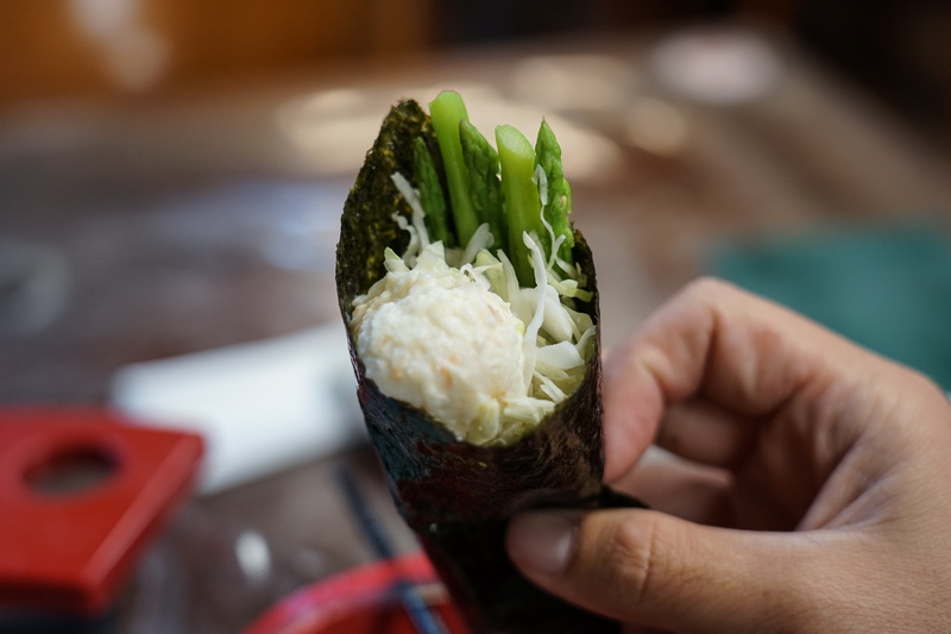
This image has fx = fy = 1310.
how far away is the nori seaweed wrap from the camera in this shot -> 11.2 inches
open gripper how much for the nori seaweed wrap? -> 2.1 inches
Let me know the depth of the asparagus spear at pixel <518, 196>. -> 11.3 inches
How distant is the nori seaweed wrap at pixel <436, 453> from the asparagus spear at pixel <518, 196>? -> 2.3 inches
How wide is the asparagus spear at pixel <518, 196> where the fingers would close on it? -> 0.3 inches
